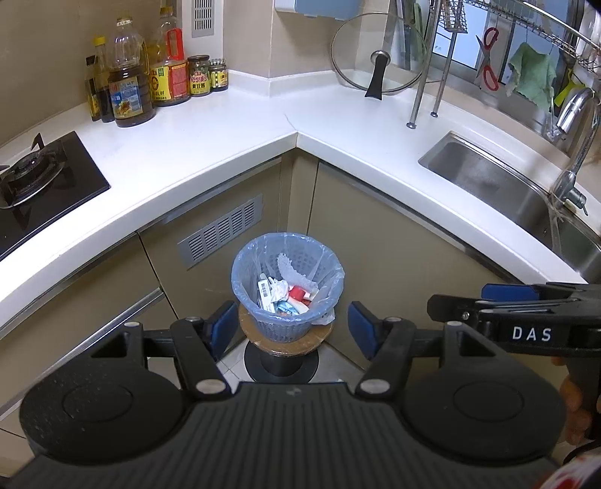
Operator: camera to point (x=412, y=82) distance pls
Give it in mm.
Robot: 818 millimeters
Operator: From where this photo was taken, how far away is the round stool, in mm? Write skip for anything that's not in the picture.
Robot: 940 millimeters
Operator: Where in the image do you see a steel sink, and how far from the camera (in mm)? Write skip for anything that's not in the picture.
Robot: (x=499, y=187), 692 millimeters
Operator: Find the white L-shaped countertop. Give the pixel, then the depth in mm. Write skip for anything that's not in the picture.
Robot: (x=210, y=150), 487 millimeters
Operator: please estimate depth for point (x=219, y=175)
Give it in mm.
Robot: 461 millimeters
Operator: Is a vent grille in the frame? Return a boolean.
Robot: true
